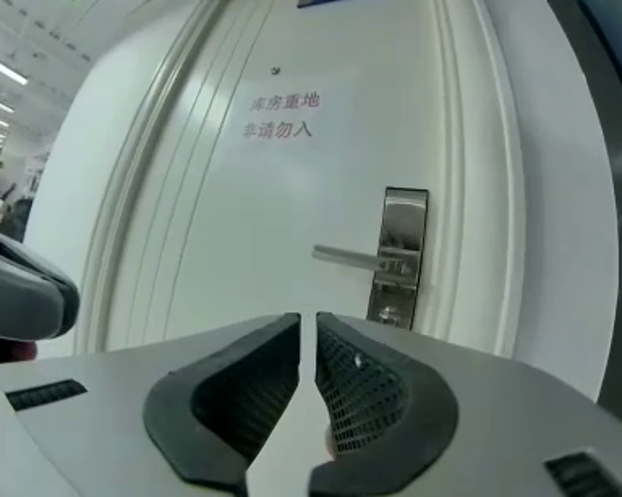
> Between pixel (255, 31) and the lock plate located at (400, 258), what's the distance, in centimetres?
77.6
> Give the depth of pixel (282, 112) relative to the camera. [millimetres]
482
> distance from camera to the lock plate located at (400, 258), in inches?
14.5
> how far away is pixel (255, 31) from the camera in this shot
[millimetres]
563
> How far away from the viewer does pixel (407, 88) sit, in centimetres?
40.4
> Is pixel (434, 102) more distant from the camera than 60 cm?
Nope.
